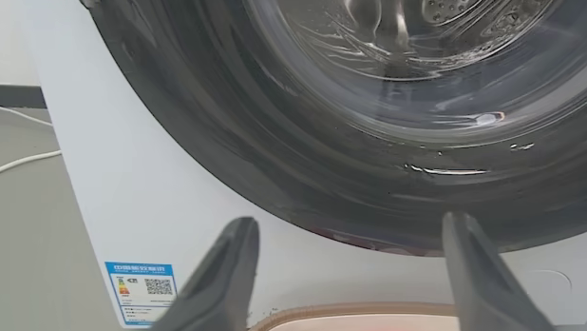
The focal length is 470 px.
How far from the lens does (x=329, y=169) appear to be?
40.2 cm

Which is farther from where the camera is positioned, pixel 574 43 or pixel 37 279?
pixel 37 279

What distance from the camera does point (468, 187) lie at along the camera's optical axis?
396 mm

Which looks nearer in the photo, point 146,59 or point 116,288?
point 146,59

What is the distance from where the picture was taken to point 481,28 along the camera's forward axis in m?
0.40

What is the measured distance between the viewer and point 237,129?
15.08 inches

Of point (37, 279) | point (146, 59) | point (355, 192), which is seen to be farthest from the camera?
point (37, 279)

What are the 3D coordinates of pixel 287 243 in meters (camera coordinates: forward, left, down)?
(0.493, 0.007, 0.082)

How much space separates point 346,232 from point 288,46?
0.559ft

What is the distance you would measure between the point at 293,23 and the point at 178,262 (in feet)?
0.92

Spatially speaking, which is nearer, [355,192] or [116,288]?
[355,192]

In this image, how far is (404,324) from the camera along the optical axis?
18.47 inches

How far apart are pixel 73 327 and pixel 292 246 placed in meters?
0.33

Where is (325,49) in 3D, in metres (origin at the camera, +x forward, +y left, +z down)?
(0.410, -0.027, -0.099)

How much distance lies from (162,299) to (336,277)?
20.1 cm

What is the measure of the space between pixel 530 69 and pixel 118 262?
0.45 metres

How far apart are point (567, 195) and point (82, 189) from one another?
44.3 cm

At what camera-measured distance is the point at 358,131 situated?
399 mm

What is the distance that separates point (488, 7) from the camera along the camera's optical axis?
0.39m

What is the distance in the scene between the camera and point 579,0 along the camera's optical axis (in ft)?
1.19

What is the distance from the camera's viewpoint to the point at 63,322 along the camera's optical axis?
0.64m

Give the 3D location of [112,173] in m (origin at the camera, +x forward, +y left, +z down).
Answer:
(0.450, 0.161, 0.008)

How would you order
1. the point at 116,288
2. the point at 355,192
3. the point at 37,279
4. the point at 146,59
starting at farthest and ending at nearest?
the point at 37,279
the point at 116,288
the point at 355,192
the point at 146,59
